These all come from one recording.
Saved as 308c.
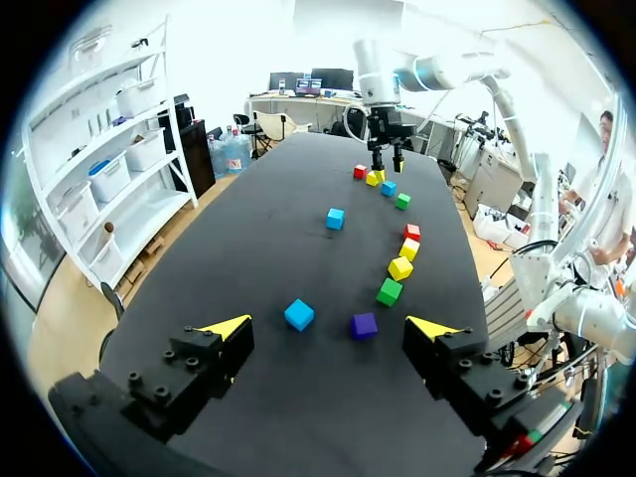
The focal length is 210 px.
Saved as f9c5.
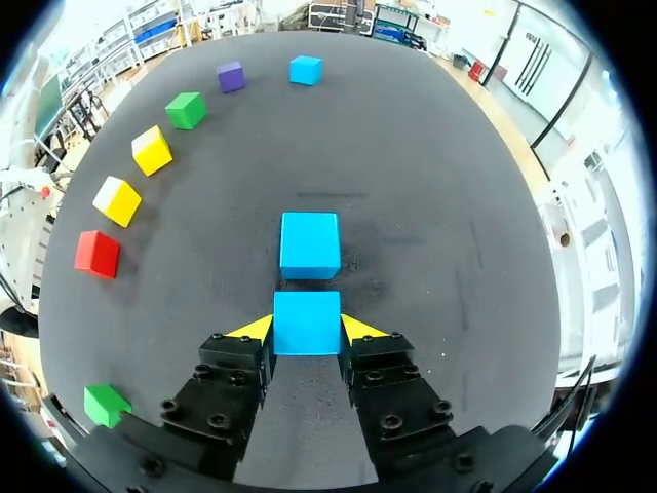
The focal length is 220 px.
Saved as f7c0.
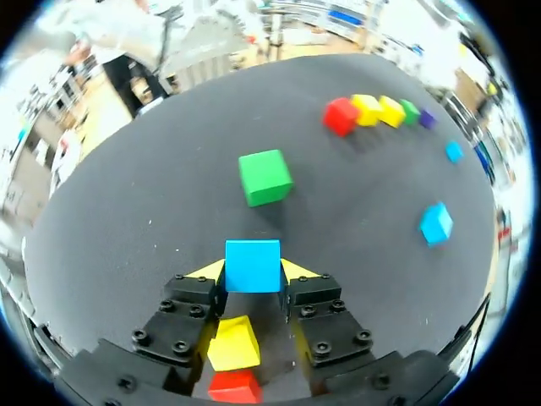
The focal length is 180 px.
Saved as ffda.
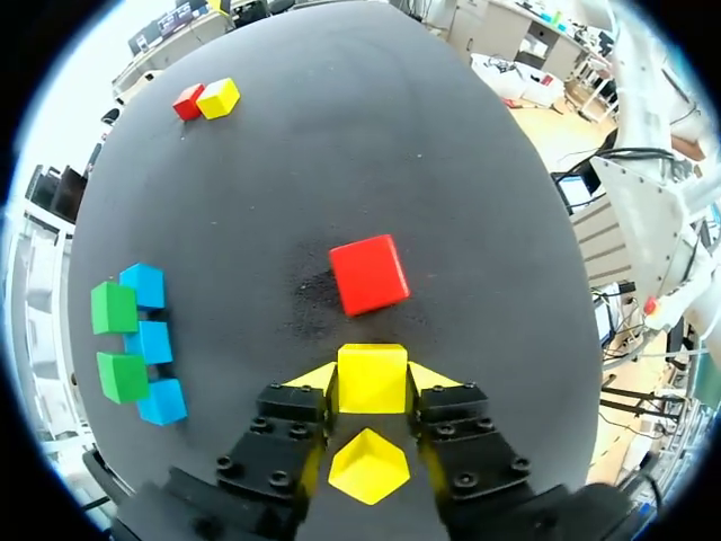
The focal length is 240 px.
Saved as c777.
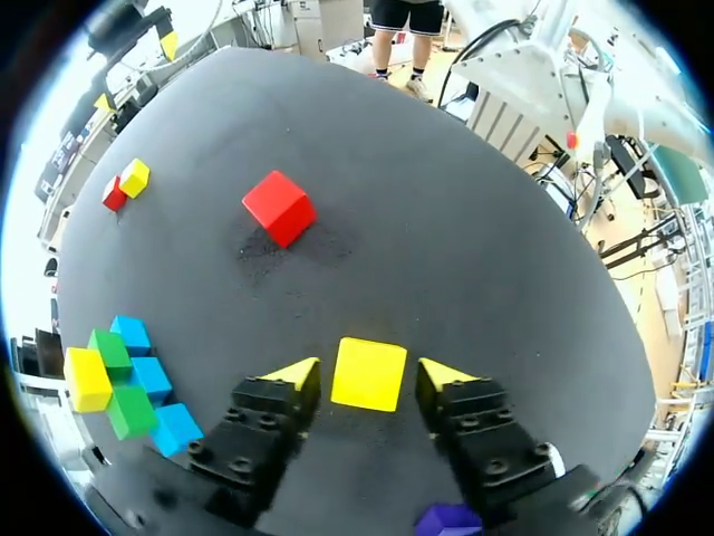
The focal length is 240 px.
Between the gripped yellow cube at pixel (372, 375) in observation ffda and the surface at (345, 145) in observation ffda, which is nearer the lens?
Closer: the gripped yellow cube at pixel (372, 375) in observation ffda
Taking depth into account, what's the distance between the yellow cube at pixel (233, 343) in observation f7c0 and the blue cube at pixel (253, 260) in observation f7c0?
Roughly 5.7 cm.
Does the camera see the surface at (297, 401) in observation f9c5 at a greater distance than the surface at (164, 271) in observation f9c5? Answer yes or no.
No.
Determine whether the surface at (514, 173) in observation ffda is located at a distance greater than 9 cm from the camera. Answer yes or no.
Yes.
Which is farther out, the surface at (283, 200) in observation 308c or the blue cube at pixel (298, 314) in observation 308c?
Farther: the surface at (283, 200) in observation 308c
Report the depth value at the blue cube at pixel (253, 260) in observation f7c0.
Depth: 9.3 cm.
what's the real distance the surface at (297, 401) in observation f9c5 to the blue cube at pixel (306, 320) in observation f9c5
About 6.0 cm apart.
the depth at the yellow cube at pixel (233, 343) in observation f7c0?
Estimated at 8.0 cm.
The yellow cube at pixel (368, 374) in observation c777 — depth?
Close to 9.7 cm.
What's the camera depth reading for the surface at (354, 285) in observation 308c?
I'd estimate 35.5 cm.
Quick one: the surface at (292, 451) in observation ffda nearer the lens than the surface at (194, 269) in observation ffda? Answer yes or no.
Yes.
